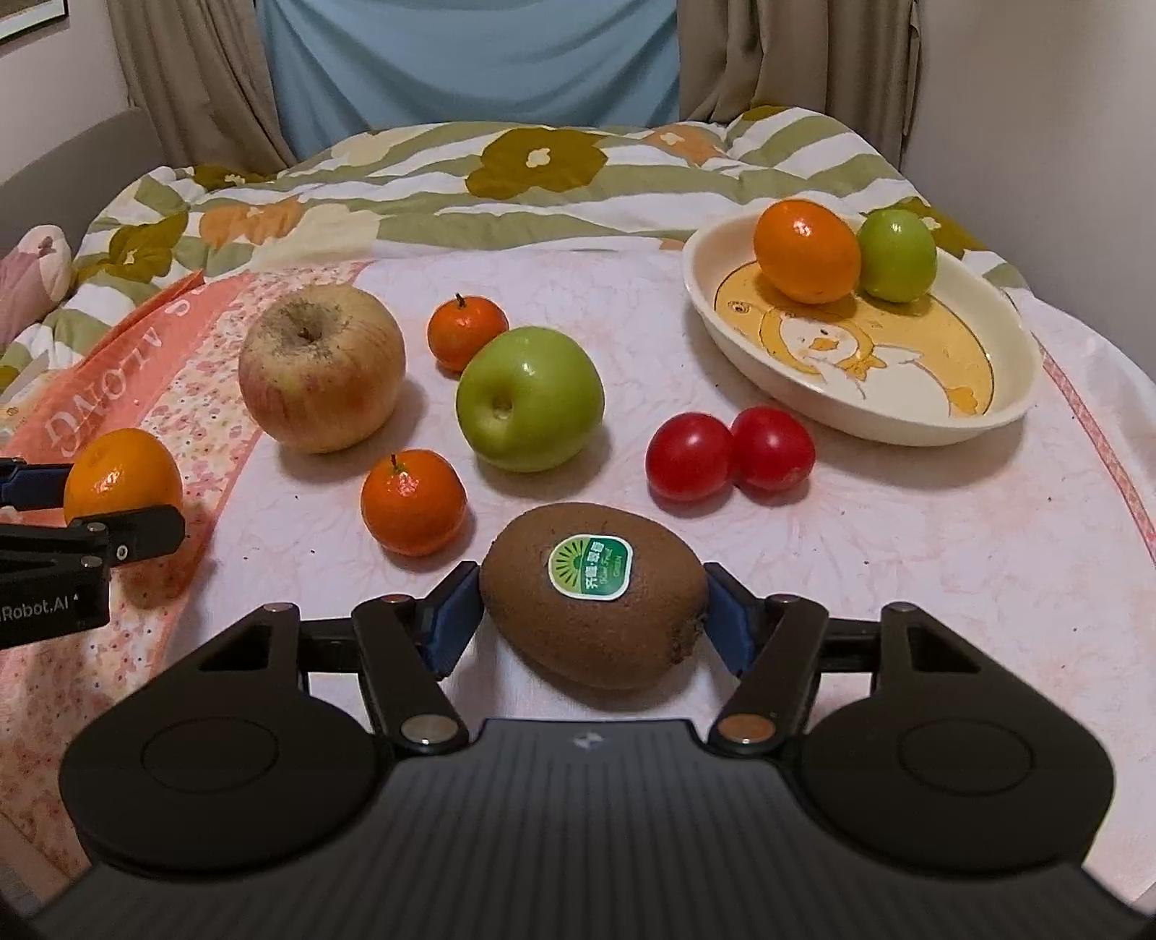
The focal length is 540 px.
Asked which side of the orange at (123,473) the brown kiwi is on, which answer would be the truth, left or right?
right
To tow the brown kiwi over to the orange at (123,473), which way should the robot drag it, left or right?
left
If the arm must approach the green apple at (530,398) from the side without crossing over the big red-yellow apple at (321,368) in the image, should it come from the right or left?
right
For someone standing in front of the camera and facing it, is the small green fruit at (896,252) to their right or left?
left
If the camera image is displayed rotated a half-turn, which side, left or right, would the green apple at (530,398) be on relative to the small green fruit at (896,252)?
right
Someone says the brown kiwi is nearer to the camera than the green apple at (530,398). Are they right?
yes
